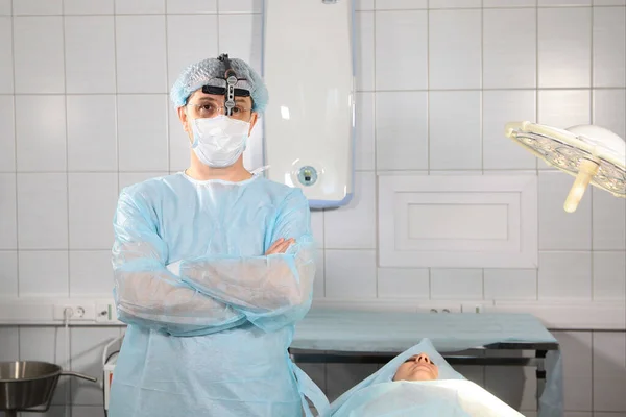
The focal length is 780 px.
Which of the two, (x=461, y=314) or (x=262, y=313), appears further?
(x=461, y=314)

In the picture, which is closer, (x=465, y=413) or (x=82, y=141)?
(x=465, y=413)

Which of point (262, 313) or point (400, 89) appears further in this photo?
point (400, 89)

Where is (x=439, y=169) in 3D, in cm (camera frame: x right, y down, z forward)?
(50, -15, 309)

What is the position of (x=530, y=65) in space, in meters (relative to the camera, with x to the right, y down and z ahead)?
(0.85, -0.56, 3.07)

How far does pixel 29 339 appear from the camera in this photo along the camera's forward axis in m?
3.22

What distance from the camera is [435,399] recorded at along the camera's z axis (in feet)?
6.67

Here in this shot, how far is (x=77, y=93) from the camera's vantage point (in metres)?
3.17

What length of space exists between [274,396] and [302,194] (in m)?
0.51

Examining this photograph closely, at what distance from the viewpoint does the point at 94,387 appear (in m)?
3.22

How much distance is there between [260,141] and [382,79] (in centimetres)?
54

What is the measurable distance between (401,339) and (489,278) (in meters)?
0.69

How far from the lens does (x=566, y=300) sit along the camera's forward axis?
3080mm

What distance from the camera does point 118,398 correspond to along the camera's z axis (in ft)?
6.03

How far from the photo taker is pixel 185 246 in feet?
6.22

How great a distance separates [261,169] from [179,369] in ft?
2.10

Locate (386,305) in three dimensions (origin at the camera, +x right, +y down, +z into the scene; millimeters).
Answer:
(292, 387, 3113)

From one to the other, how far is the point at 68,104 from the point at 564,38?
199 centimetres

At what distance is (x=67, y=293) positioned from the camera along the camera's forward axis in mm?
3209

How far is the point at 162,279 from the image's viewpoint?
1.74m

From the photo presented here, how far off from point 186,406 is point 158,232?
16.5 inches
